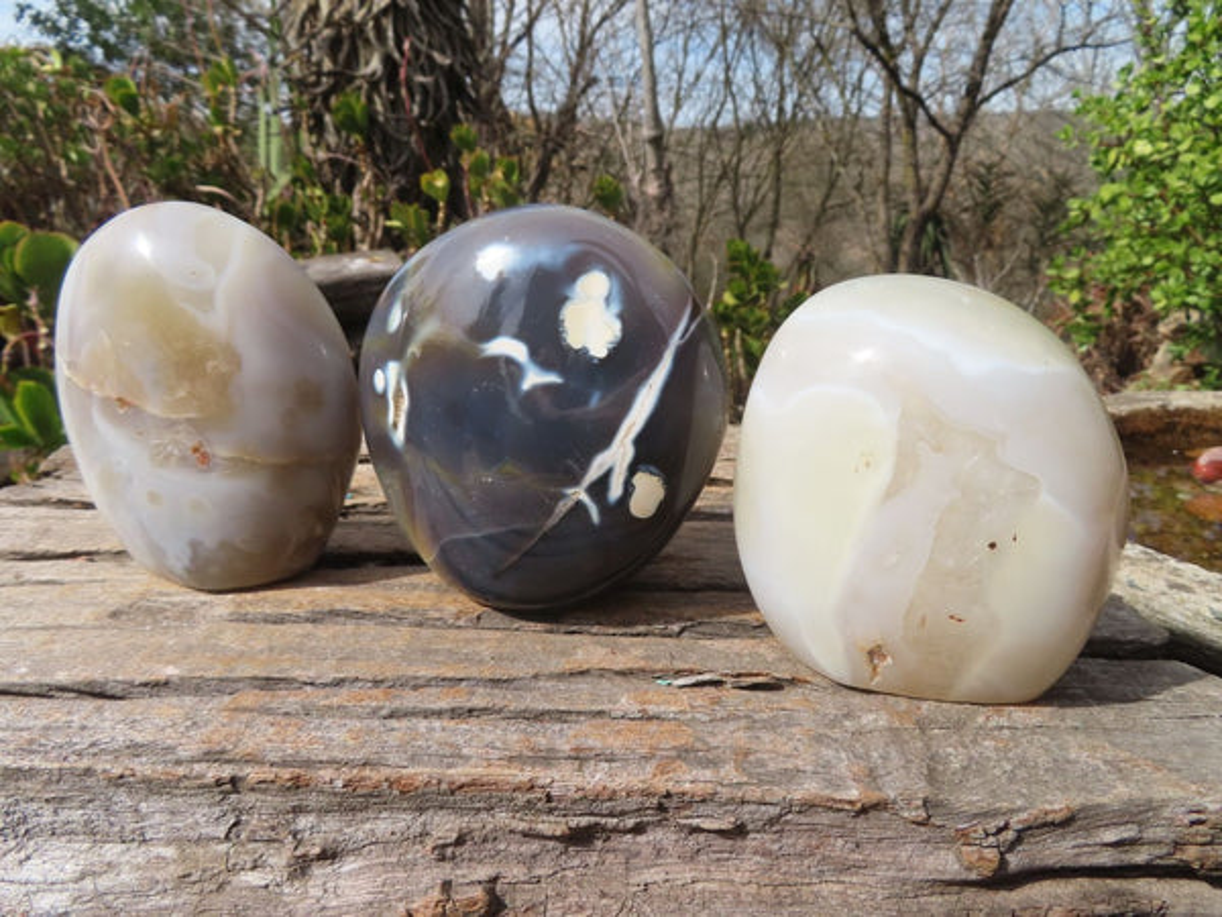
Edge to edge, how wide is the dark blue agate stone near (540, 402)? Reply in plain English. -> 0.094 meters, roughly.
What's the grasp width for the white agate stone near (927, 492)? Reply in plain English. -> Looks like 0.091 meters.
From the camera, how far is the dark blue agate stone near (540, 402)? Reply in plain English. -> I'd estimate 0.282 meters.
